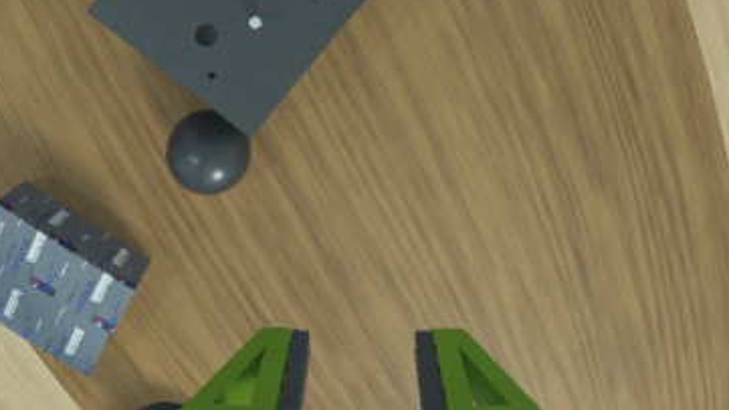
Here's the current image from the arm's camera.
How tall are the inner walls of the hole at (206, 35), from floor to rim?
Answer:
0.9 cm
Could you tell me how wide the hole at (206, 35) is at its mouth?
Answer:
1.3 cm
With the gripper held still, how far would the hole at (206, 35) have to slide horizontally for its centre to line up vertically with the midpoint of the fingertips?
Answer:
7.2 cm
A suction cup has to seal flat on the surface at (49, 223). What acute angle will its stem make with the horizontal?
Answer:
1 degree
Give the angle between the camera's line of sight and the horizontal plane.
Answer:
71 degrees
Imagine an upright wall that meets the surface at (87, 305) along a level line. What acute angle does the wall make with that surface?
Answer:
90 degrees
